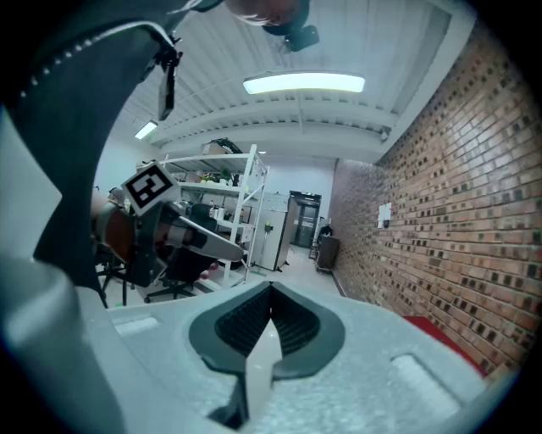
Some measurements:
> From where this photo was taken, how far away is the spot at pixel (304, 191)?
[a] 4.37 meters
[b] 6.15 meters
[a]
> What distance is there between the spot at pixel (358, 240) and the spot at pixel (366, 286)?
[a] 0.95 meters
[b] 1.58 meters
[a]
> How much more distant from the viewpoint is the spot at pixel (332, 125) than the spot at pixel (366, 286)?
[a] 1.05 meters
[b] 0.50 meters
[b]
